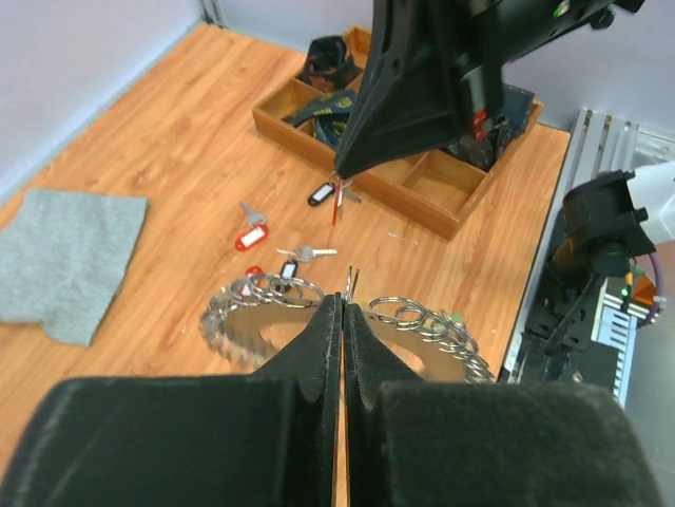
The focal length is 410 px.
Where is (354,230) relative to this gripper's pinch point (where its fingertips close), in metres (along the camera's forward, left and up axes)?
(0.407, -0.015, 0.054)

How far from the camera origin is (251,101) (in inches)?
26.94

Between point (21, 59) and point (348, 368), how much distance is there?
71.8cm

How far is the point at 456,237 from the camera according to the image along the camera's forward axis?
1.803 ft

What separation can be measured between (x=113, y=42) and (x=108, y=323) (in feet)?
1.59

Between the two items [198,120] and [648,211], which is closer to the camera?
[648,211]

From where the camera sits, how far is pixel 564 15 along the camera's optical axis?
211 mm

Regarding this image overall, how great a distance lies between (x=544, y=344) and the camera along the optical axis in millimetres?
469

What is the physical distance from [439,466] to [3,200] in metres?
0.76

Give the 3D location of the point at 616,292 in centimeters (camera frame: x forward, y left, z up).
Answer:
(50.5, -33.8, -4.3)

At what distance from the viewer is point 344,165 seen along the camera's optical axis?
10.37 inches

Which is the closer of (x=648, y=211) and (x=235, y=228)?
(x=648, y=211)

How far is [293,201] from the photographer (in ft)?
1.91

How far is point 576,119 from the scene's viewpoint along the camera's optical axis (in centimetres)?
66.6

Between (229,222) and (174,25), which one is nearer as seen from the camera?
(229,222)

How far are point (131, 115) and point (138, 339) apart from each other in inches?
15.53

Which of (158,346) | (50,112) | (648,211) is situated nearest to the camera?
(648,211)

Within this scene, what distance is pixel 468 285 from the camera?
514 mm

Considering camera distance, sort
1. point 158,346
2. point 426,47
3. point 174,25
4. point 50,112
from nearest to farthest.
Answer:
point 426,47, point 158,346, point 50,112, point 174,25

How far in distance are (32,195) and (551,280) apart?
704 mm

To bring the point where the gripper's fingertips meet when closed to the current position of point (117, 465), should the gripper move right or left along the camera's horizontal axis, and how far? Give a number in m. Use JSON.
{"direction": "left", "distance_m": 0.016}

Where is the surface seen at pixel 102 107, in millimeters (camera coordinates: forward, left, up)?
(683, 404, 251)

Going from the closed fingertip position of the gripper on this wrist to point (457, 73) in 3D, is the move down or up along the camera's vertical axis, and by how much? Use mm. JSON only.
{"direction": "up", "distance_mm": 115}

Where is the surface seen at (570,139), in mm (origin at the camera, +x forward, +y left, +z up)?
(637, -353, 183)

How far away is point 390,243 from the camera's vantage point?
54.6 cm

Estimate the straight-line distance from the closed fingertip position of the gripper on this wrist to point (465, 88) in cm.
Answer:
14.2

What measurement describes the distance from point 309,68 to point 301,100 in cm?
5.0
